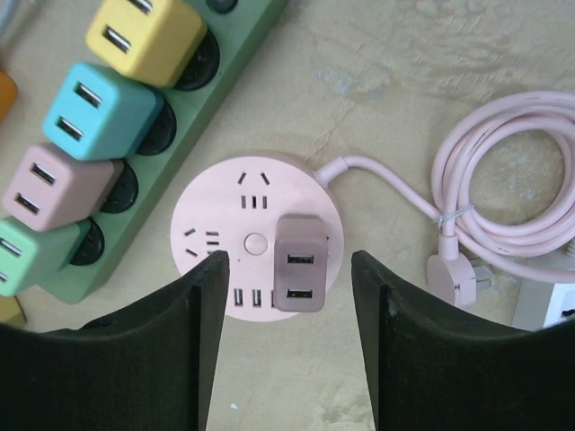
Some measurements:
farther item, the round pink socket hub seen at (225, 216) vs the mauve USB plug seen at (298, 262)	round pink socket hub
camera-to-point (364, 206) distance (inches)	9.3
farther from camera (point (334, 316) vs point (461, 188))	point (334, 316)
